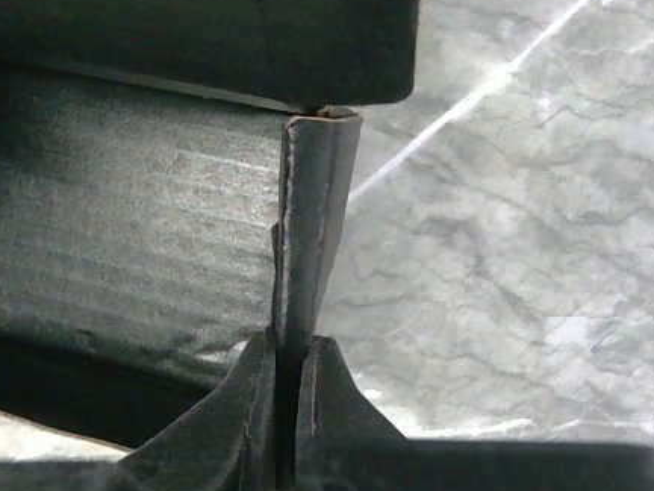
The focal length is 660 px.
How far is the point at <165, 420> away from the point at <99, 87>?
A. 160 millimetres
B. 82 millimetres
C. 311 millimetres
B. 82 millimetres
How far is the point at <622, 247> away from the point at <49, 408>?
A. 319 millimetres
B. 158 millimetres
B. 158 millimetres
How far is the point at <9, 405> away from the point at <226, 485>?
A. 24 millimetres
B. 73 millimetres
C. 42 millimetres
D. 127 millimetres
D. 127 millimetres
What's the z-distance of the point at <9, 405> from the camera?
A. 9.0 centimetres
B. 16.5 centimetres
B. 16.5 centimetres
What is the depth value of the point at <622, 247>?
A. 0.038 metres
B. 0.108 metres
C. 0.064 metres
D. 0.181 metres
D. 0.181 metres
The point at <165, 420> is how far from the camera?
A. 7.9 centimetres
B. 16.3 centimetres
B. 16.3 centimetres
